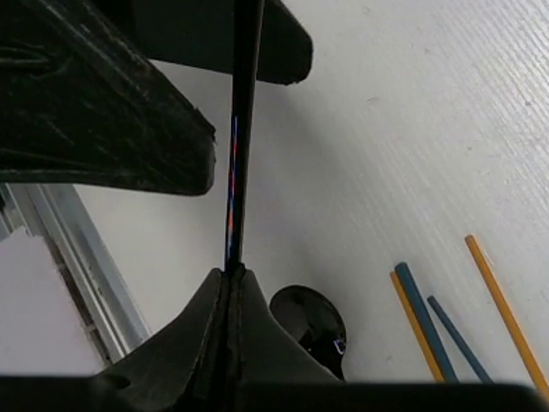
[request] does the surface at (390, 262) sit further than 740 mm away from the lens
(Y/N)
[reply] N
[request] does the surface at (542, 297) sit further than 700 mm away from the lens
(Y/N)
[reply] N
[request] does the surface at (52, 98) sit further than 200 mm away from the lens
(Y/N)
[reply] N
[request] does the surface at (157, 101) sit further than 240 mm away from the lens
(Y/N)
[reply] N
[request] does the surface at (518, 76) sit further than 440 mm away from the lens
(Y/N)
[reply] N
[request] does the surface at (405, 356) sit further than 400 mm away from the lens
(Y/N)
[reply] N
